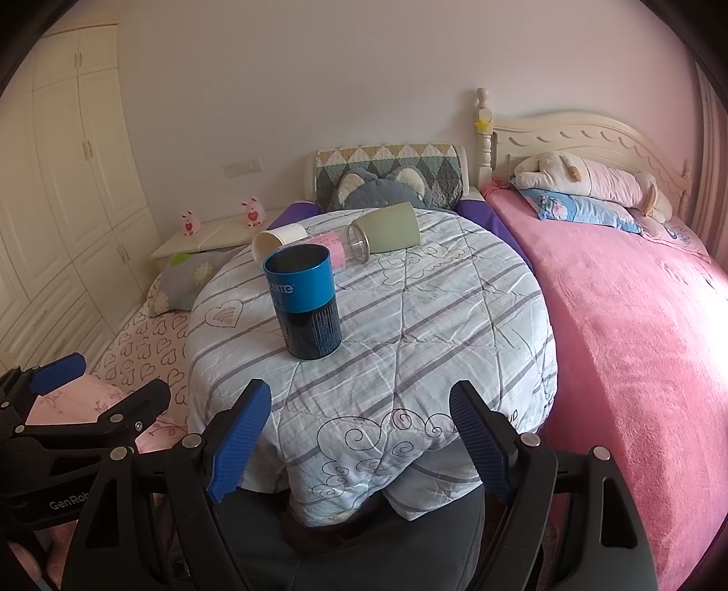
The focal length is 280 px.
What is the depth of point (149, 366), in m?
0.91
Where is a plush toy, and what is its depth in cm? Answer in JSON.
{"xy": [254, 210], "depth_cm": 132.7}
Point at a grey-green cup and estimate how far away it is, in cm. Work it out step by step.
Position in the image: (390, 228)
Endpoints: (380, 208), (391, 250)
Size in pixels = sqrt((391 - 380)^2 + (250 - 208)^2) = 43 px
True size ≈ 7.2 cm
Distance = focal length * true size / size in pixels = 280 * 7.2 / 43 = 46.9 cm
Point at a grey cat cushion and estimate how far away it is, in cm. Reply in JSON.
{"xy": [360, 189], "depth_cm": 106.7}
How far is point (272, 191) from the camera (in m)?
1.44
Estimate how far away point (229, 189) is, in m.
1.46
